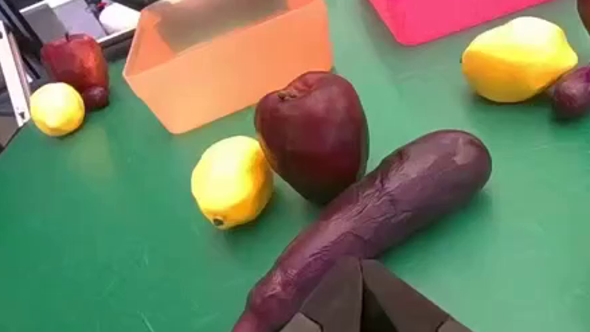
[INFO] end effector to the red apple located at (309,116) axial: 5 inches
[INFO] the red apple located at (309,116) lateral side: left
